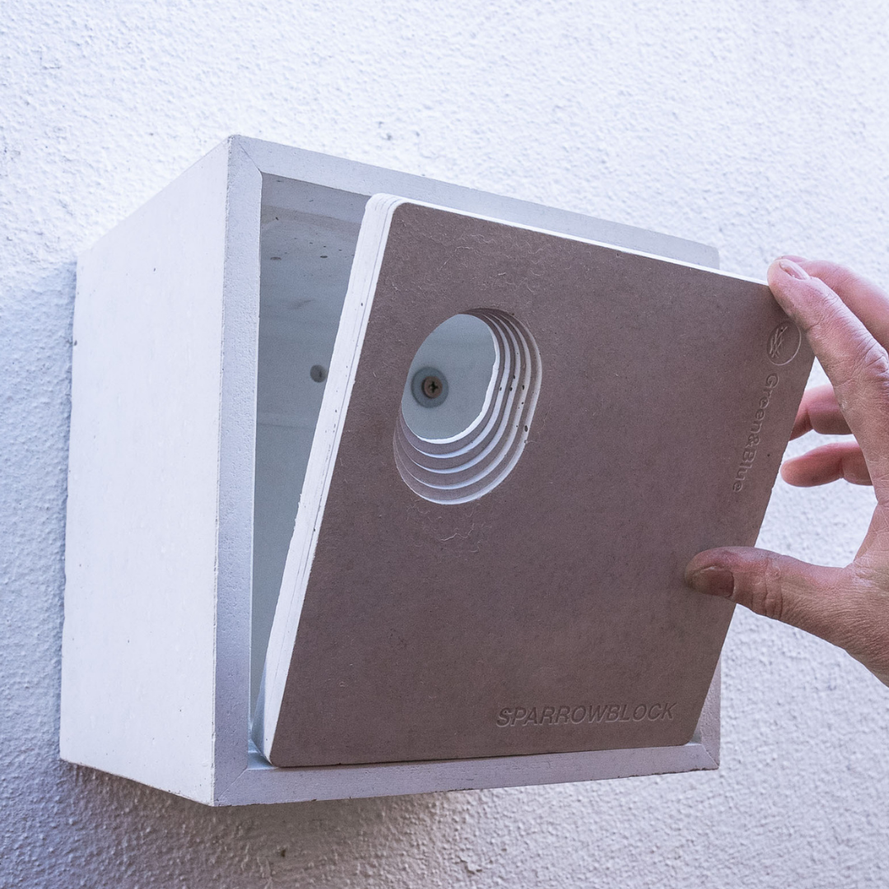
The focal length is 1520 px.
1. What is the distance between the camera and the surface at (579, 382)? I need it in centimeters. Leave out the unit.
46.3
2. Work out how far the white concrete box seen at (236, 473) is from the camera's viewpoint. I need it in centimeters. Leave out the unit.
45.3
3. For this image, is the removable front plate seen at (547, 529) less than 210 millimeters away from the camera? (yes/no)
No
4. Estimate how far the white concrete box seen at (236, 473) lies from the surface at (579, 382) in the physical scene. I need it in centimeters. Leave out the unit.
10.7
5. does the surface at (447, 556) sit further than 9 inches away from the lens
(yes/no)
Yes
